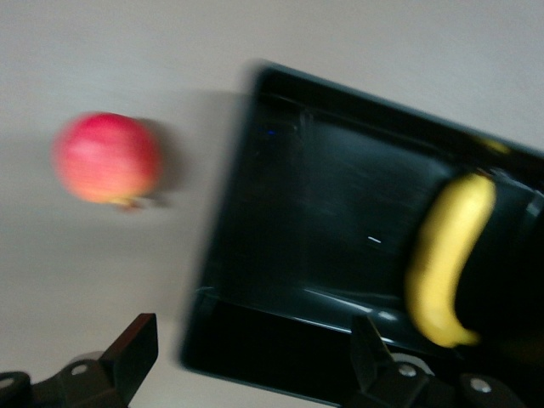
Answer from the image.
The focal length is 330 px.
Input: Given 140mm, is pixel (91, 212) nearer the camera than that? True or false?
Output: False.
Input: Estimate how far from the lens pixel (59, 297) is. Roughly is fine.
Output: Roughly 359mm.
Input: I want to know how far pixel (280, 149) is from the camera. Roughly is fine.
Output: It's roughly 319mm from the lens.
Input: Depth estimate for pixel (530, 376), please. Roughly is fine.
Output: Roughly 305mm.
